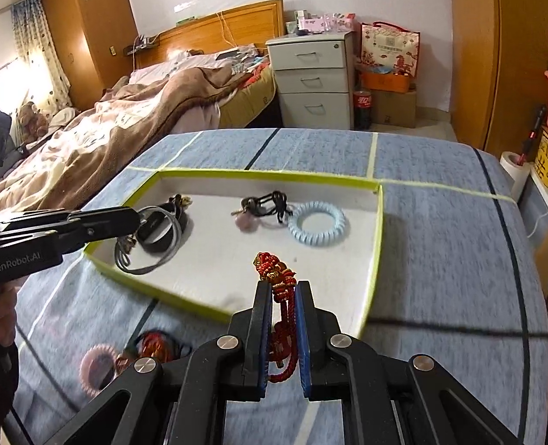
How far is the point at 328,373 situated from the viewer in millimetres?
69

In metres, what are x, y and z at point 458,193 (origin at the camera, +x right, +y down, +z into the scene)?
(0.203, -0.032, 0.244)

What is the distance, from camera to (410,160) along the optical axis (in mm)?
297

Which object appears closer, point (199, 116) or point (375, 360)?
point (375, 360)

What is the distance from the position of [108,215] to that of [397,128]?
5.275 ft

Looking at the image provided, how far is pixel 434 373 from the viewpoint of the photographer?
0.058 meters

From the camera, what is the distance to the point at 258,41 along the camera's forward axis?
145.6 centimetres

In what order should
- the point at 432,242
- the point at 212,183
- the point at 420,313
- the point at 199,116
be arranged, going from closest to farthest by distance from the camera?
1. the point at 420,313
2. the point at 432,242
3. the point at 212,183
4. the point at 199,116

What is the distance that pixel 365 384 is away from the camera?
0.192ft

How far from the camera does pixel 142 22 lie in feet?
5.557

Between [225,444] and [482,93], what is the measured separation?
1.178m

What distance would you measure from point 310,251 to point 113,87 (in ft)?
7.692

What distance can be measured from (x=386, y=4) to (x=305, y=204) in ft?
5.340

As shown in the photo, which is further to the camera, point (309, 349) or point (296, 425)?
point (296, 425)

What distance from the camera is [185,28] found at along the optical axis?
1570 mm

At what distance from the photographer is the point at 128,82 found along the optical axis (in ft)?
5.830

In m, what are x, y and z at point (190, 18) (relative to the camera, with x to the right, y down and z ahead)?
(-0.659, -1.575, 1.553)

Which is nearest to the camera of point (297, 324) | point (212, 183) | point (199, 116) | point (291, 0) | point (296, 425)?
point (297, 324)

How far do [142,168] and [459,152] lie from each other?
0.501 metres

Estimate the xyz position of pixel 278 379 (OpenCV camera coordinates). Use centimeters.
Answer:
(0.2, 6.9, 10.3)

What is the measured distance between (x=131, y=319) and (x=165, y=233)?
0.304ft

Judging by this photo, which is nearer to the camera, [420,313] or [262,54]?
[420,313]

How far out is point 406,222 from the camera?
0.760ft
